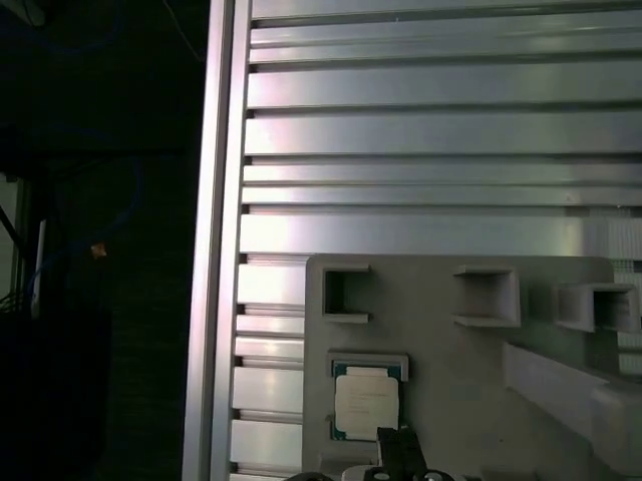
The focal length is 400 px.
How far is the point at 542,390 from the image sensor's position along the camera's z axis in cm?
22.0

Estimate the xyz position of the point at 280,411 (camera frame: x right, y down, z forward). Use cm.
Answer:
(-3.1, 12.5, 29.7)

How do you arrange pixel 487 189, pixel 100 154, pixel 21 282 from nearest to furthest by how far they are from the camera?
pixel 487 189 → pixel 21 282 → pixel 100 154

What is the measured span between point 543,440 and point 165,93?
127.2 cm

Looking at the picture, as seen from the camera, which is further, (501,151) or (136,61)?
(136,61)

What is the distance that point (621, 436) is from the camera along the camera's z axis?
14.2 centimetres

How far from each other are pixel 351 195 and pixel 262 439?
0.20m

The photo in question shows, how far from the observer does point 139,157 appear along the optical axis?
1185 mm

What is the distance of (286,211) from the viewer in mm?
314

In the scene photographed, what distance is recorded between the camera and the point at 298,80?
1.047ft

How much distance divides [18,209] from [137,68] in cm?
54.3

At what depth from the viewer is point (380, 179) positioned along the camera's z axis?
0.999 feet

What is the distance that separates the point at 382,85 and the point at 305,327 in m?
0.20

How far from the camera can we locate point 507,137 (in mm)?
295

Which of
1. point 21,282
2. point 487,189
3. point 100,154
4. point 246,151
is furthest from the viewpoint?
point 100,154

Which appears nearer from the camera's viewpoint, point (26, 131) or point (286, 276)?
point (286, 276)

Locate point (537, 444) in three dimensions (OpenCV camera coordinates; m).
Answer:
(0.148, 0.137, 0.269)

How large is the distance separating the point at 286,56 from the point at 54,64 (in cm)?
133.2

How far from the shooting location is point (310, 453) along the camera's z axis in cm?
28.6

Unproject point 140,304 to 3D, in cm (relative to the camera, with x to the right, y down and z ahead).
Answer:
(-51.9, 17.0, 113.8)

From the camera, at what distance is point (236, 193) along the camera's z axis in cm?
31.7

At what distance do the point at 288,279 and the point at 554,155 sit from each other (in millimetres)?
218

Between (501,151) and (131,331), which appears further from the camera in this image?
(131,331)
